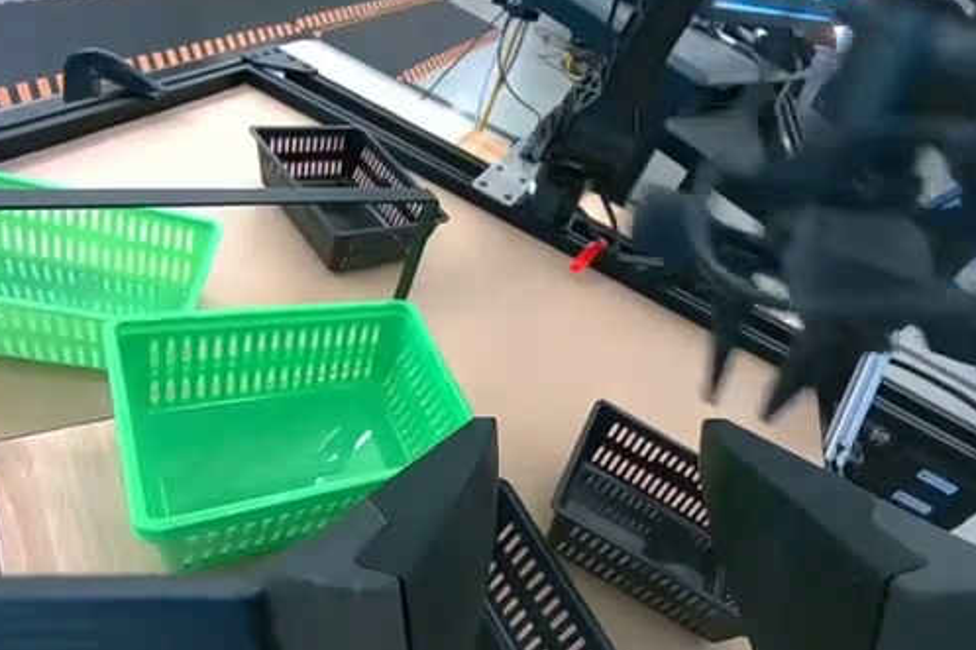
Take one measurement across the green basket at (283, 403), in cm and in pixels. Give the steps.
Actual size ≈ 16.0 cm
Edges: (121, 449), (465, 402)
Size in the image = √((465 − 121)² + (449 − 402)²) = 347 px
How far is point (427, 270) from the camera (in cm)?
58.8
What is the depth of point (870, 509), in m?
0.07
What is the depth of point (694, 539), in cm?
47.4
